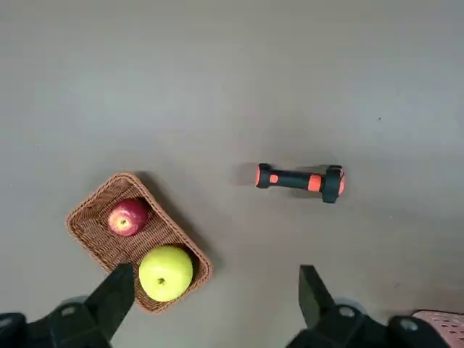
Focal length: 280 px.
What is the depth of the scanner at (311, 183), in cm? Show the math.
Physical span ≈ 17.2 cm
Endpoints: (255, 182), (344, 184)
Span in pixels = √((344 − 255)² + (184 − 182)²) = 89 px
Depth = focal length × physical span / span in pixels = 280 × 17.2 / 89 = 54.1 cm
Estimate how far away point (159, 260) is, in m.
0.552
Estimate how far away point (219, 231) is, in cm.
64.6
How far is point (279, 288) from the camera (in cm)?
66.6
